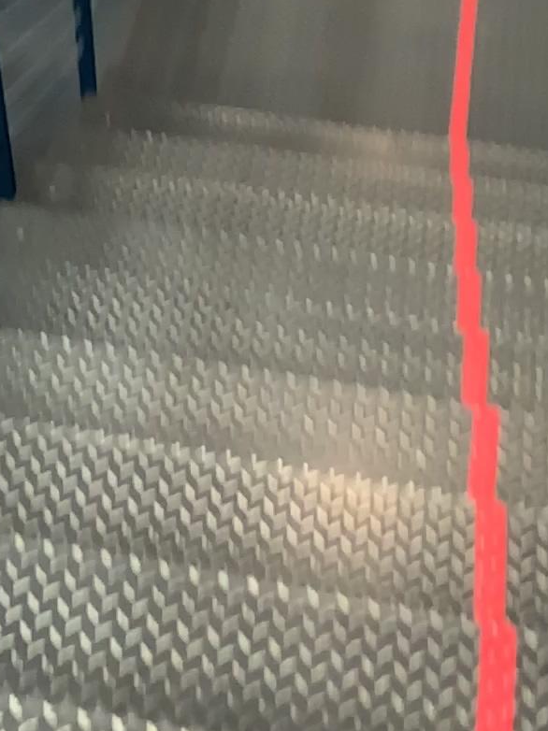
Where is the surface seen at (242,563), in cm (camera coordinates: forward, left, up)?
(237, 5, -30)

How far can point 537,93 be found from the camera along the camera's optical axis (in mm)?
4732

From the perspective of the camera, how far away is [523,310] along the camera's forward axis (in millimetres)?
3413

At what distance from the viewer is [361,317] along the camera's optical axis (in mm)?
3245

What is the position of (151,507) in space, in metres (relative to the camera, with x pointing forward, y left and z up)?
(2.49, 0.20, -0.23)

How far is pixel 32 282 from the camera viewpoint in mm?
3195

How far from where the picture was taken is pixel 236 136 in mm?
4333

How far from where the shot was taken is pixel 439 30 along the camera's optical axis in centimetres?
485

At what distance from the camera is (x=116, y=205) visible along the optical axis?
3727 mm

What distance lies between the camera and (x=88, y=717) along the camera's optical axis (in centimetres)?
200

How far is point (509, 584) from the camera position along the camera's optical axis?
2.38 m
